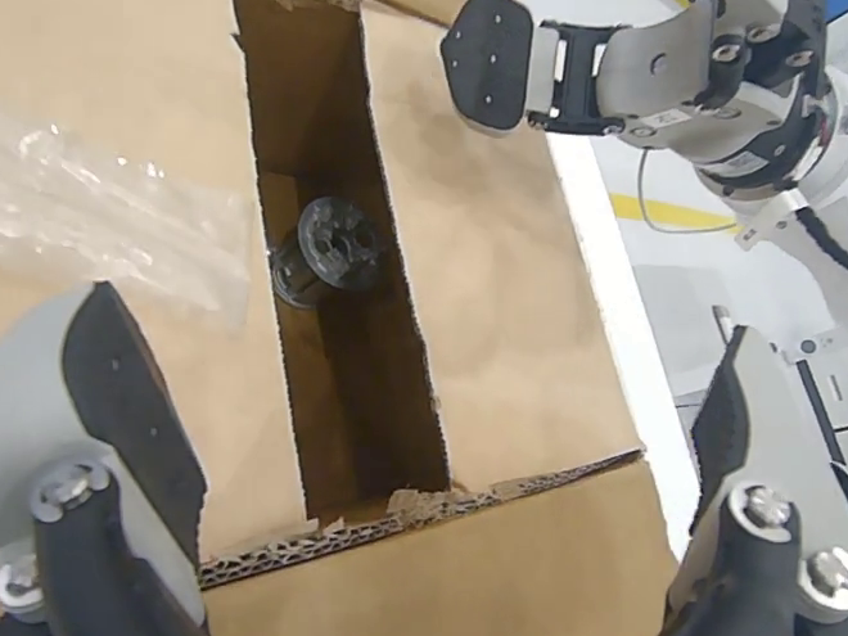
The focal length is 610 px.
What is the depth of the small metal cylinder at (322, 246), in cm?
34.8
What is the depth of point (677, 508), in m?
0.593
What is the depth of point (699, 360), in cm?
217.6
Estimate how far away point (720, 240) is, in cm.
272.9
